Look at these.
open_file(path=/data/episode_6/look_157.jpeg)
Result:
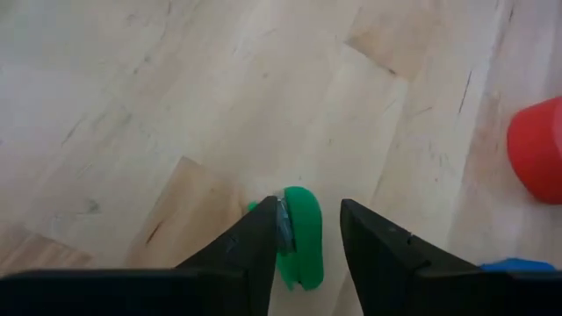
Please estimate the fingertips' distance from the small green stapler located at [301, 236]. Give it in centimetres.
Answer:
1.0
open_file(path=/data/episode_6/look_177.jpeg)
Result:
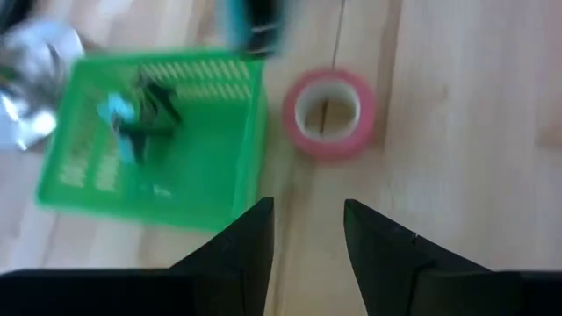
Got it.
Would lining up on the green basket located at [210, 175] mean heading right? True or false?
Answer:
false
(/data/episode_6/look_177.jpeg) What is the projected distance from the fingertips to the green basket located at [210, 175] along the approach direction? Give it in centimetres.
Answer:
10.8
